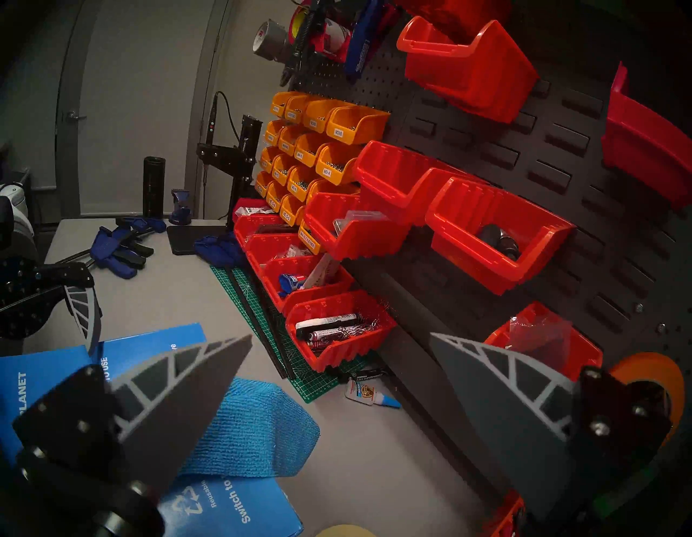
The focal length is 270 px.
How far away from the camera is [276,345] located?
1.734ft

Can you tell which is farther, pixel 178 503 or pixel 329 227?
pixel 329 227

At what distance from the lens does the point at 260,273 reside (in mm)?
529

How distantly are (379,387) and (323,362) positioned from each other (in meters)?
0.19

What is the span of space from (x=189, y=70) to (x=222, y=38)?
0.33 metres

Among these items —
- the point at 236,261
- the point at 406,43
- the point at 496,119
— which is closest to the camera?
the point at 406,43

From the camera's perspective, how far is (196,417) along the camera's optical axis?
0.233 ft

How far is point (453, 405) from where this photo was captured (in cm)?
38.5

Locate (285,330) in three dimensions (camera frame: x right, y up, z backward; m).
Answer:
(-0.124, -0.140, -0.571)

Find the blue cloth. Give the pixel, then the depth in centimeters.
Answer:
(259, 431), 15.3 centimeters

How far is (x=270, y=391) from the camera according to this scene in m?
0.18

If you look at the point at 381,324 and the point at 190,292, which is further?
the point at 190,292

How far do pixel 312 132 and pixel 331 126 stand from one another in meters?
0.12

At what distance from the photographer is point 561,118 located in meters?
0.27

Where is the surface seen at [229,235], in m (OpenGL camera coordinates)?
(-0.322, 0.089, -0.740)

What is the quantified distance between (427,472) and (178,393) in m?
0.49

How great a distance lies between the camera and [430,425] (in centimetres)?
48.0

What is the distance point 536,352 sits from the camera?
0.23m
